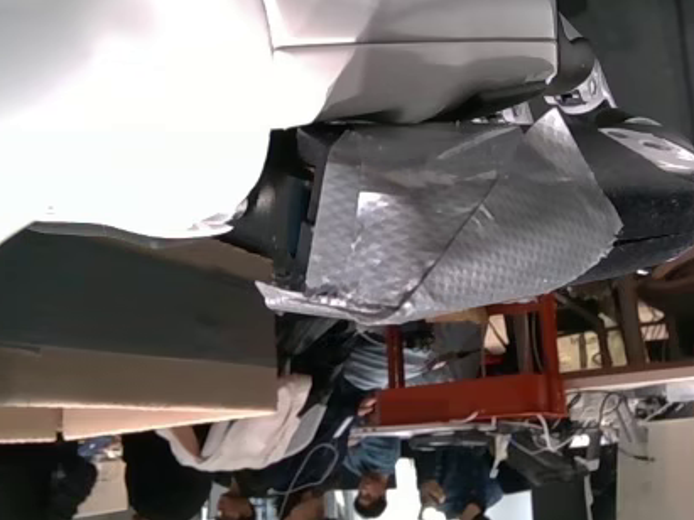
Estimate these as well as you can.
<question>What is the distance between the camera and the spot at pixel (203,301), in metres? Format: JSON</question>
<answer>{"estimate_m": 0.416}</answer>
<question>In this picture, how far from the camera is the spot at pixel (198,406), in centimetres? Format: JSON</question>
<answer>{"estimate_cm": 39.6}</answer>
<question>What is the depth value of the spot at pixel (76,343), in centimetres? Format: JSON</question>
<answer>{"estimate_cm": 34.7}</answer>
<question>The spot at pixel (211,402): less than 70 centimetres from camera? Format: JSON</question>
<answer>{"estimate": true}</answer>
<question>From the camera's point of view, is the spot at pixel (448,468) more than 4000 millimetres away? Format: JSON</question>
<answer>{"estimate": false}</answer>
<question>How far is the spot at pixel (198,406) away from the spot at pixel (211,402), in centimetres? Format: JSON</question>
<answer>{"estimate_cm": 1.0}</answer>
